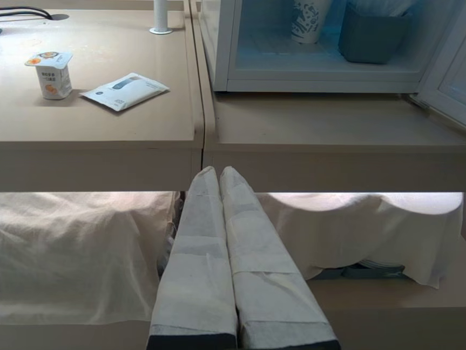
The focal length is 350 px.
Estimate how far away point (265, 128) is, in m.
0.535
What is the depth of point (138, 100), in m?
0.576
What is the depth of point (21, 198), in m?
0.836
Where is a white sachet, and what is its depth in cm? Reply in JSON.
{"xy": [134, 88], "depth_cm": 60.7}
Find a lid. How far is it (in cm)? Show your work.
Location: (52, 58)
Edge pixels: (30, 58), (68, 61)
Apparent span = √((68 - 30)² + (61 - 58)²) = 38 px
Real span ≈ 6.3 cm
Distance = focal length × real span / apparent span = 350 × 6.3 / 38 = 58.0 cm
